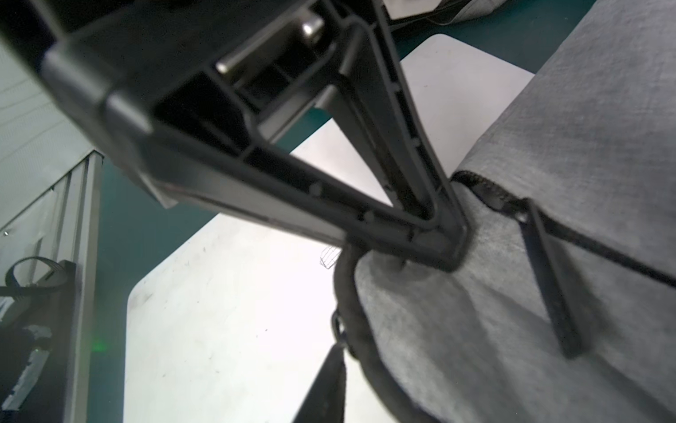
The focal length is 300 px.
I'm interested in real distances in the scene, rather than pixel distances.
### Pixel (303,369) is how far from pixel (618,112)? Roughly is fine. Use a full sentence.
In the real scene, pixel (618,112) and pixel (303,369) are separated by 175 mm, point to point.

### Pixel (417,135) is how far from pixel (64,152)? Roughly is fine. Use a full sentence.
In the real scene, pixel (64,152) and pixel (417,135) are separated by 591 mm, point to point.

### Pixel (406,109) is how far from pixel (554,301)? Roughly is fine. Use a full sentence.
In the real scene, pixel (554,301) and pixel (406,109) are separated by 66 mm, point to point.

### what is distance of pixel (303,369) to the camera
Roughly is fine. Use a full sentence.
The z-distance from the camera to pixel (303,369) is 164 mm.

### Find the depth of pixel (196,314). Roughly is fine. Use a full sentence.
Measured from the camera, pixel (196,314) is 220 mm away.

